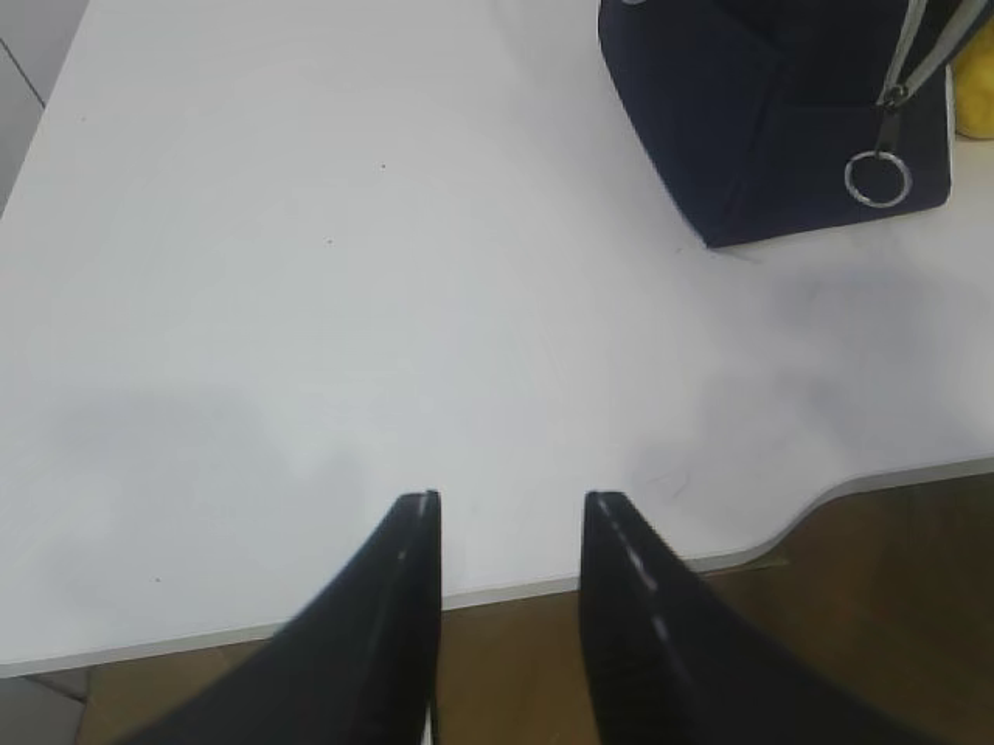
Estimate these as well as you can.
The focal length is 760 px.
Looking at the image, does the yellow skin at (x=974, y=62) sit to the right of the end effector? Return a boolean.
true
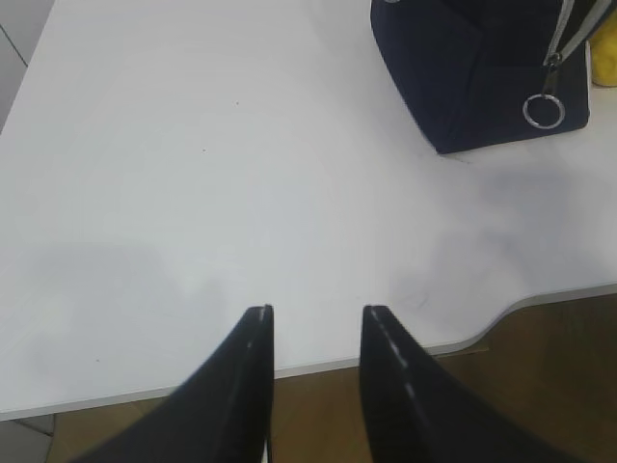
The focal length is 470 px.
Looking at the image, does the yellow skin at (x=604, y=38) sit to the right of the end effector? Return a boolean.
true
